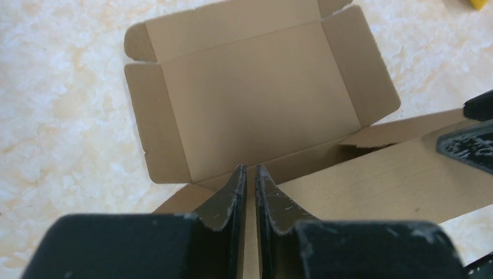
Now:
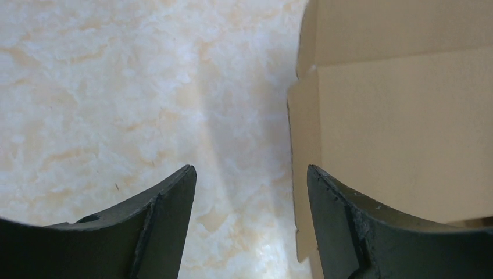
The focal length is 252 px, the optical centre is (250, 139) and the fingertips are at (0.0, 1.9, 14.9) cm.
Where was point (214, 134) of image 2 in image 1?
[98, 141]
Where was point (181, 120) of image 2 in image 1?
[61, 132]
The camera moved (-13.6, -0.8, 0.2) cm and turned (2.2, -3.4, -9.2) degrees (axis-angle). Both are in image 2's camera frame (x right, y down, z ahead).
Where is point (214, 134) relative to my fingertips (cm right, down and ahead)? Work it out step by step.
Match in image 1: (98, 141)
Lens distortion: small
Without the rotation = (98, 141) rotated by (-2.2, 3.4, 9.2) degrees = (119, 128)
Shift in x = 119 - 214 = -95 px
Pixels from centre = 119 - 250 = -131 px
Depth = (focal length × move right - pixels from centre × move ahead) / shift = (252 × (-13.6) - (-131) × 0.2) / (-95) = (-3427.2 - (-26.2)) / (-95) = -3401 / (-95) = 35.8 cm
Right of the camera = (x - centre x) × depth / focal length = (214 - 250) × 35.8 / 252 = -5.1 cm
Down from the camera = (y - centre y) × depth / focal length = (134 - 139) × 35.8 / 252 = -0.7 cm
From the fingertips = (right, down, depth) - fingertips = (-5.1, -0.7, 35.8) - (0.0, 1.9, 14.9) = (-5.1, -2.6, 20.9) cm
Between the fingers? no
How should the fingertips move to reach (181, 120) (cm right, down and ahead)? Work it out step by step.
Match in image 1: (61, 132)
Lens distortion: small
Without the rotation = (61, 132) rotated by (-2.2, 3.4, 9.2) degrees = (86, 114)
Shift in x = 86 - 181 = -95 px
Pixels from centre = 86 - 250 = -164 px
Depth = (focal length × move right - pixels from centre × move ahead) / shift = (252 × (-13.6) - (-164) × 0.2) / (-95) = (-3427.2 - (-32.8)) / (-95) = -3394.4 / (-95) = 35.7 cm
Right of the camera = (x - centre x) × depth / focal length = (181 - 250) × 35.7 / 252 = -9.8 cm
Down from the camera = (y - centre y) × depth / focal length = (120 - 139) × 35.7 / 252 = -2.7 cm
From the fingertips = (right, down, depth) - fingertips = (-9.8, -2.7, 35.7) - (0.0, 1.9, 14.9) = (-9.8, -4.6, 20.8) cm
Between the fingers? no
